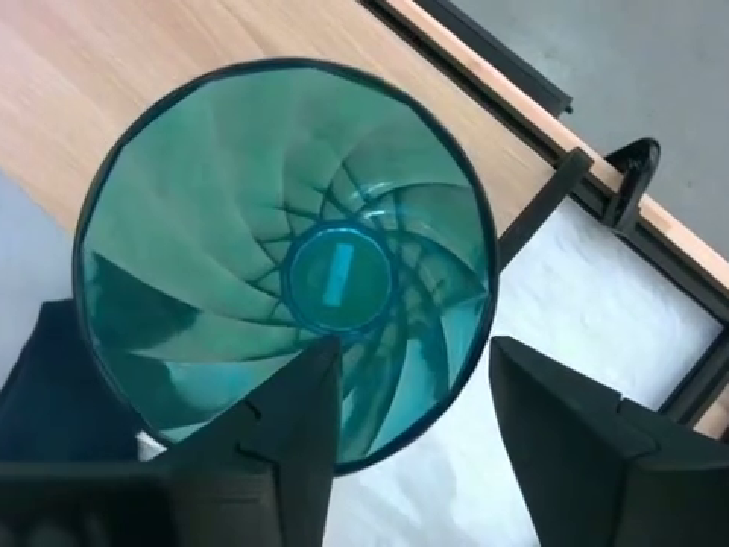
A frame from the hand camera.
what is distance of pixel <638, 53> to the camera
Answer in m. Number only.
1.270
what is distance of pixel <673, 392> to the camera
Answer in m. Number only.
0.403
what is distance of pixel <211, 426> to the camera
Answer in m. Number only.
0.066
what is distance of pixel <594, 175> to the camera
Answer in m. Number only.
0.407
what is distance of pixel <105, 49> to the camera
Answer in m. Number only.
0.274
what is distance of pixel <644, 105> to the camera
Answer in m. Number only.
1.265
